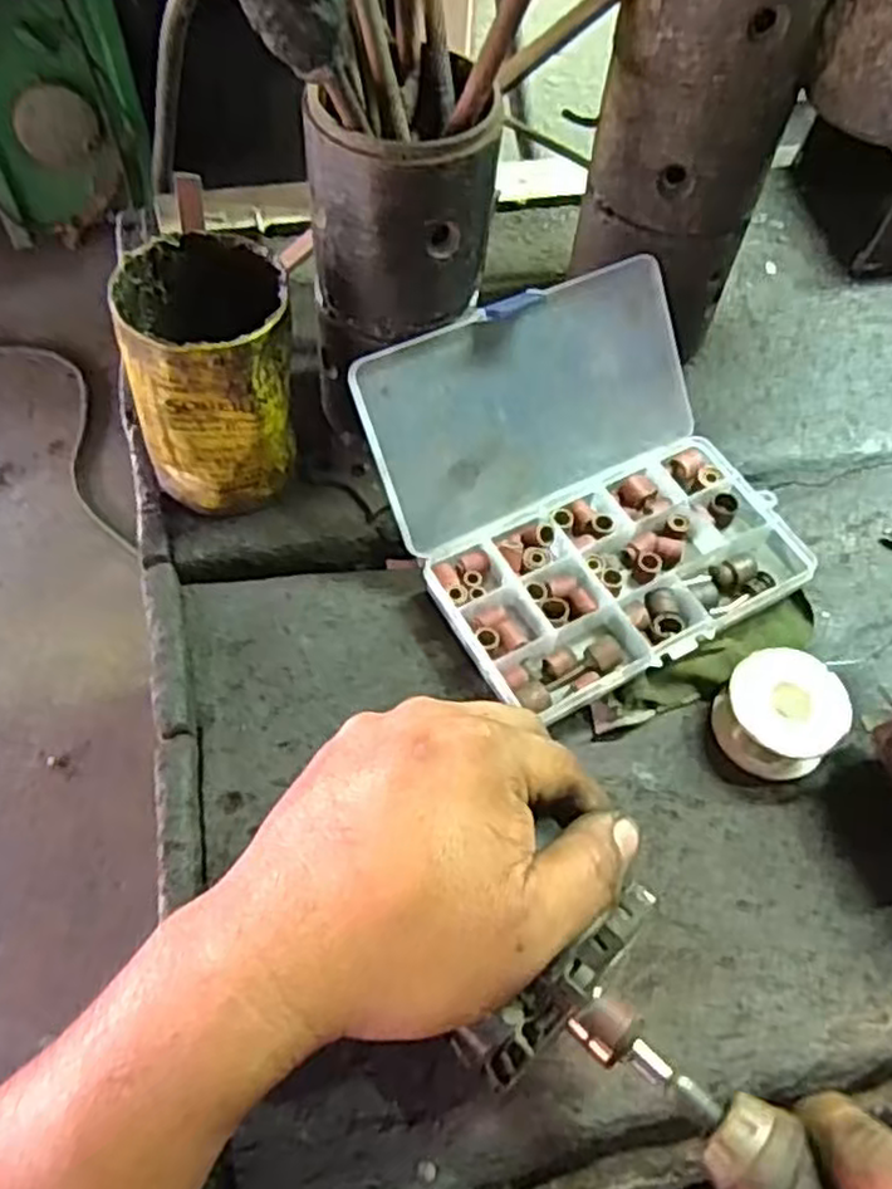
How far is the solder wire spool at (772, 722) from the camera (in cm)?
40.5
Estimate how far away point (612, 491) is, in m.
0.381
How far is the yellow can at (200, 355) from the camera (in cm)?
41.6
